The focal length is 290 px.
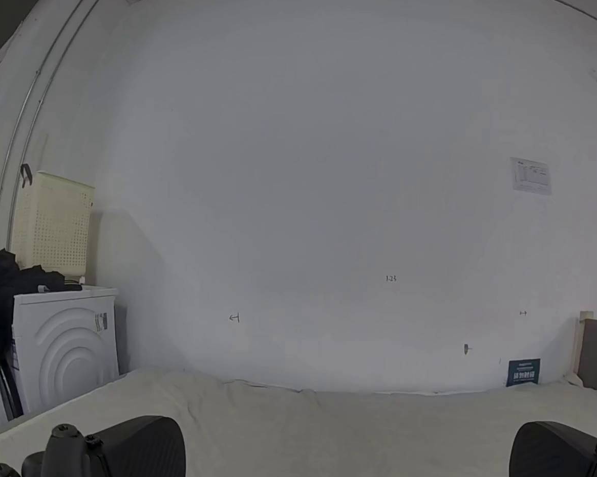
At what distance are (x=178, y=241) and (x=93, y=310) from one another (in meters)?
0.502

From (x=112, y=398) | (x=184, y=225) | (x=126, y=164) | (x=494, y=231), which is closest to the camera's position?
(x=112, y=398)

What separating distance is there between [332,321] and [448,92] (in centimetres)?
119.5

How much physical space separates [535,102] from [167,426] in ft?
5.896

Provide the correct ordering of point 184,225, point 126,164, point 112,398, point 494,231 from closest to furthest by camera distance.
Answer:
1. point 112,398
2. point 494,231
3. point 184,225
4. point 126,164

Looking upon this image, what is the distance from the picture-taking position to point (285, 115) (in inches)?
50.77

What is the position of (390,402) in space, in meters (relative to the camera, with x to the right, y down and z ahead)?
(0.316, 0.587, 0.894)

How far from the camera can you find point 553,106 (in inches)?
41.80

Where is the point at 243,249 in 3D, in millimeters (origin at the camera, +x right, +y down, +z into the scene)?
(-233, 45, 1237)

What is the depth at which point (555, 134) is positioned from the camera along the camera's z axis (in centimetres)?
104.3

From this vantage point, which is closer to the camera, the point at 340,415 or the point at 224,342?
the point at 340,415

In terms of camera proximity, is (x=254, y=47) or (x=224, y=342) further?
(x=254, y=47)

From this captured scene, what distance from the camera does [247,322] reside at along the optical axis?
1190mm

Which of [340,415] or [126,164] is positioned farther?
[126,164]

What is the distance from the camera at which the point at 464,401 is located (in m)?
0.834

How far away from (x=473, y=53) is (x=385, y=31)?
0.483 metres

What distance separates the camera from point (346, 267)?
3.753ft

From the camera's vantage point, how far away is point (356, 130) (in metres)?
1.218

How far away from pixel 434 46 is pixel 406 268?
118.5cm

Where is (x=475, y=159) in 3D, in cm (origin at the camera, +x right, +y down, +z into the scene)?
(76.6, -37.7, 110.8)

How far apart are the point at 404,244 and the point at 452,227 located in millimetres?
224

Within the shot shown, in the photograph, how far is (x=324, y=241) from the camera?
1174 mm

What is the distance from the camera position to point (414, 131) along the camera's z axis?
1.174 metres
